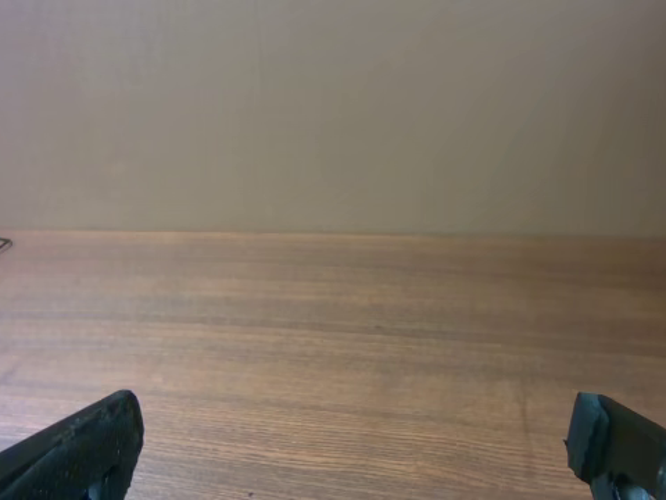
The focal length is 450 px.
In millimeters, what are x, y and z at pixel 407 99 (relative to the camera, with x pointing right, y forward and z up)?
(91, 542, 183)

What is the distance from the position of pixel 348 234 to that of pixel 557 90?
1.040 ft

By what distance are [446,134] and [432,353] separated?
288 mm

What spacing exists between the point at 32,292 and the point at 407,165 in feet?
1.571

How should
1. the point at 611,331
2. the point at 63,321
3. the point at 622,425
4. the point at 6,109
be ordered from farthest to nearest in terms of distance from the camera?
the point at 6,109 → the point at 63,321 → the point at 611,331 → the point at 622,425

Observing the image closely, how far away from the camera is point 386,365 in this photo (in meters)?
0.383

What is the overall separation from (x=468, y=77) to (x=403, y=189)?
6.27 inches

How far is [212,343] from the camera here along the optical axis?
17.08 inches

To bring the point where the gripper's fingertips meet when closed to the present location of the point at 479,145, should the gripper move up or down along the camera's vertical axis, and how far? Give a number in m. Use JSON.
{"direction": "up", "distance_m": 0.165}

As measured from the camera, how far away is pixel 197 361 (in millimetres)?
410

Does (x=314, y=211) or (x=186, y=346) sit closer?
(x=186, y=346)

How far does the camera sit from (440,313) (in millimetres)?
446

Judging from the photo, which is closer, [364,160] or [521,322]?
[521,322]

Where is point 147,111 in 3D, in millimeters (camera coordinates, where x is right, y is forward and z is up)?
(-248, 621, 186)

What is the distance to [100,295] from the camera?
1.760ft

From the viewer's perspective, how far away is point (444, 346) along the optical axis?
1.310 feet

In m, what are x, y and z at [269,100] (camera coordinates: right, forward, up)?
(-0.079, 0.578, 0.190)

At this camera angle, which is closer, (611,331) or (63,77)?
(611,331)

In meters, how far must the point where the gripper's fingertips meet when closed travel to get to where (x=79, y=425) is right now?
0.052

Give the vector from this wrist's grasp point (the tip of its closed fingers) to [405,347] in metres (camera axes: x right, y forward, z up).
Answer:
(0.060, 0.307, -0.053)

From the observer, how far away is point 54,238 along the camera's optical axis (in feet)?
2.314

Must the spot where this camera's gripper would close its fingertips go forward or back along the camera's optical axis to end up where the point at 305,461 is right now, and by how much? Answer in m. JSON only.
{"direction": "forward", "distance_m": 0.210}

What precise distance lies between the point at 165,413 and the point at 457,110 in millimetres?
444

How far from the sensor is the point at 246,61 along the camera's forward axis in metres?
0.563

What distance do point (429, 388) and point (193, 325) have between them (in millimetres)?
245

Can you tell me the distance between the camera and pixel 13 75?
63.8 centimetres

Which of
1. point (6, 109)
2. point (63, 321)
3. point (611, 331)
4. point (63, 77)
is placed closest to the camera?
point (611, 331)
